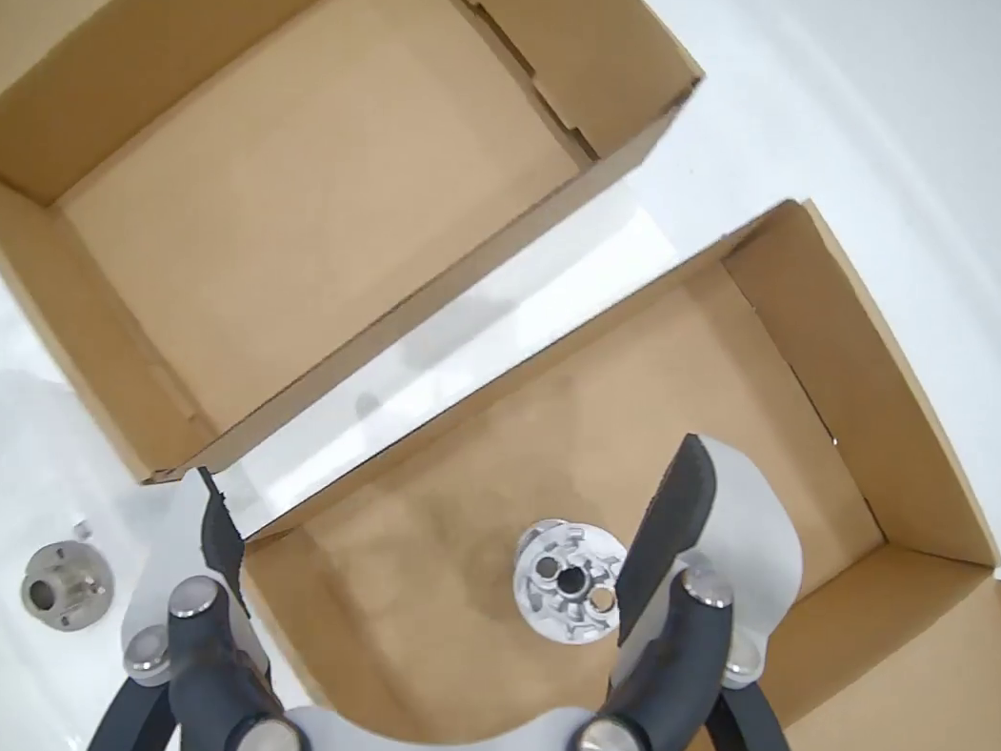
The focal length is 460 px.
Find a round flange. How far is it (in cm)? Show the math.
Location: (66, 590)
Edges: (25, 573), (112, 599)
Apparent size = sqrt((112 - 25)^2 + (599 - 573)^2) = 91 px
Actual size: about 5.2 cm
Depth = focal length * actual size / apparent size = 460 * 5.2 / 91 = 26.3 cm
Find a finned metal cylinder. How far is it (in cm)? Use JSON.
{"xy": [570, 582], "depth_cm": 23.2}
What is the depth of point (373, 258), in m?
0.27
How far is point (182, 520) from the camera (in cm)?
9.7
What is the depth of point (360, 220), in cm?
26.8
